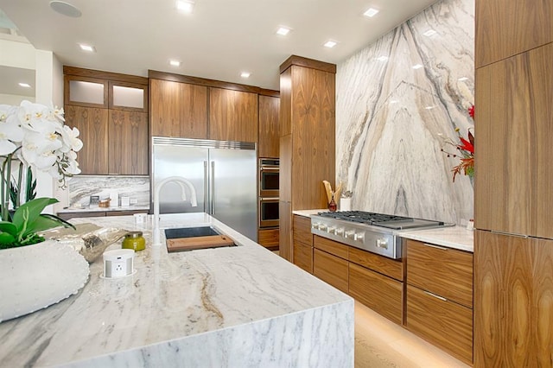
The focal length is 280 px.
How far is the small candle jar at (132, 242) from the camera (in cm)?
140.4
